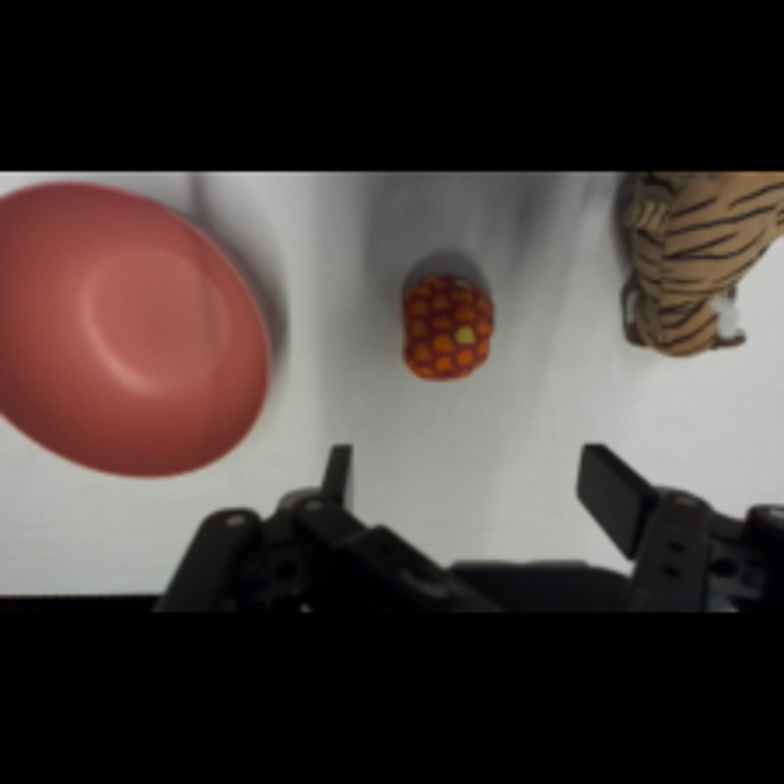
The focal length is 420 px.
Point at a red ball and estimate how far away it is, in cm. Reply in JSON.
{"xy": [449, 327], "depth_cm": 25.1}
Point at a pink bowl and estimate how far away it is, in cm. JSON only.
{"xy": [127, 330], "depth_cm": 29.1}
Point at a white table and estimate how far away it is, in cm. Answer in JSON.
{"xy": [526, 404], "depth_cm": 32.4}
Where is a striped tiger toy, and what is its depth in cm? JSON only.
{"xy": [698, 260], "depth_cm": 22.4}
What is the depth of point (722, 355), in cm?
31.3
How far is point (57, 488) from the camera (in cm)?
34.4
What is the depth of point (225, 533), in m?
0.097
